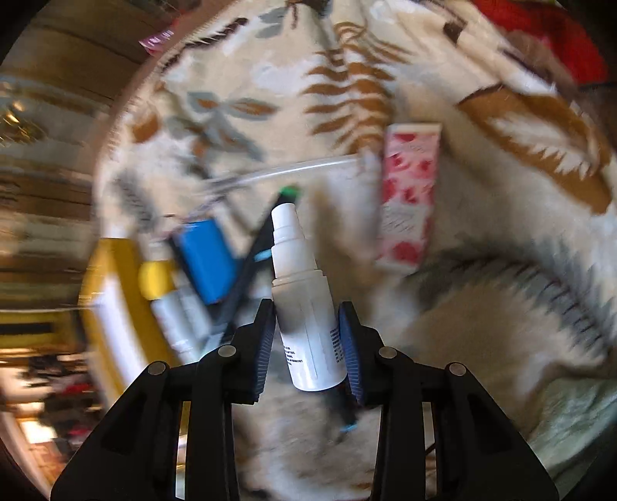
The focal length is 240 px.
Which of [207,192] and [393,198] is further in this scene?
[207,192]

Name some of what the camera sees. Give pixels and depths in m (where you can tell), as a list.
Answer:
- blanket (501,270): 0.106 m
- white spray bottle (303,308): 0.106 m
- clear thin tube (300,167)
- pink rose tube (409,197): 0.122 m

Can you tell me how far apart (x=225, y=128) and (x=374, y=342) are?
0.217 metres

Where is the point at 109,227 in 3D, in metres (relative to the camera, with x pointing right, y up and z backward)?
(-0.334, 0.041, -0.299)

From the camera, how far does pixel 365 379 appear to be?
69 mm

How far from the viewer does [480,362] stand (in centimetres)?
10.8

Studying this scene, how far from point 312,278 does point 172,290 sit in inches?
6.16

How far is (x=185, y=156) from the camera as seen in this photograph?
8.09 inches

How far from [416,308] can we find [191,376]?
0.400 ft

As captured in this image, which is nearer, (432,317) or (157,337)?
(432,317)

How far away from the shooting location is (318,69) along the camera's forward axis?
5.73 inches

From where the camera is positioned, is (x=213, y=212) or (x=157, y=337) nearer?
(x=213, y=212)

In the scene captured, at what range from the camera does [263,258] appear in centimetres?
16.3

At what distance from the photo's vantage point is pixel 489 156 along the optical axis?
0.364 feet

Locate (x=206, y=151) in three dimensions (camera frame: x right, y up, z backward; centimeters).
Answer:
(-9.3, 9.3, -19.2)

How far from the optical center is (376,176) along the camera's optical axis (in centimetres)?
13.8

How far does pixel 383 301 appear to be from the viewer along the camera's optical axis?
0.137 m

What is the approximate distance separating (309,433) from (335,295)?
0.112 m
